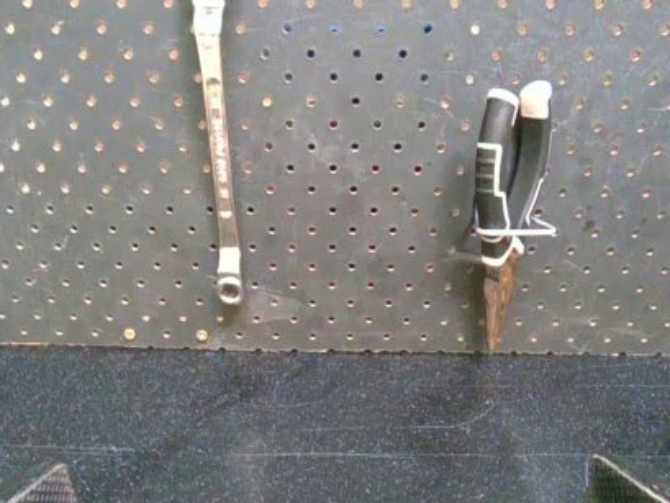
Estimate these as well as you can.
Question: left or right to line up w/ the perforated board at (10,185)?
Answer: left

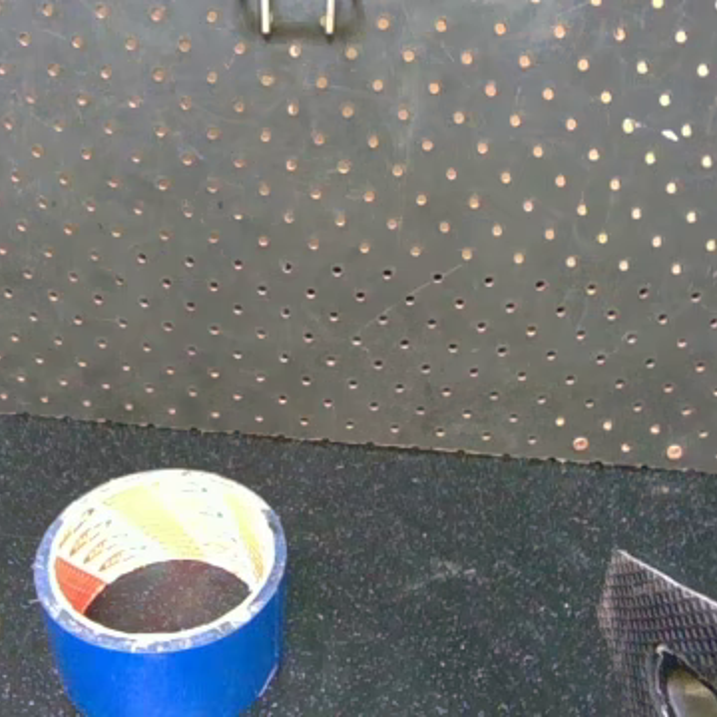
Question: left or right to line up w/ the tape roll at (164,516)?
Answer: left

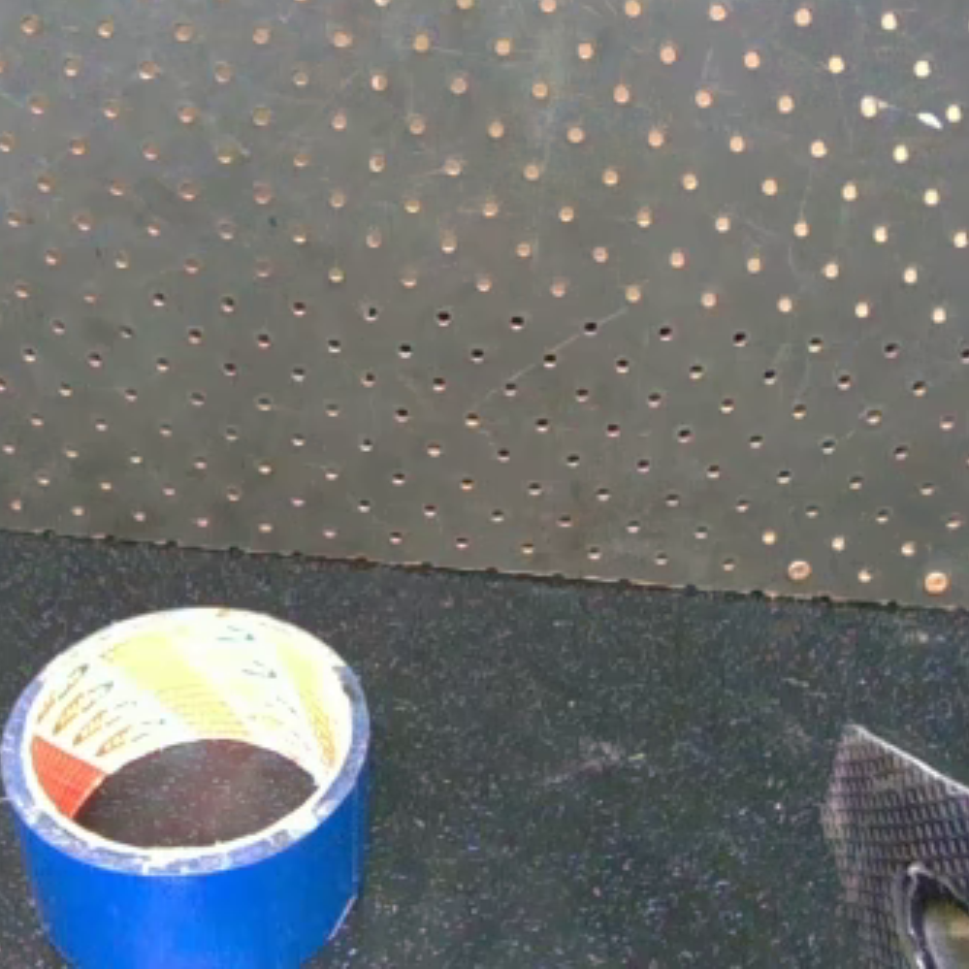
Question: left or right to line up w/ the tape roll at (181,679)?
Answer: left

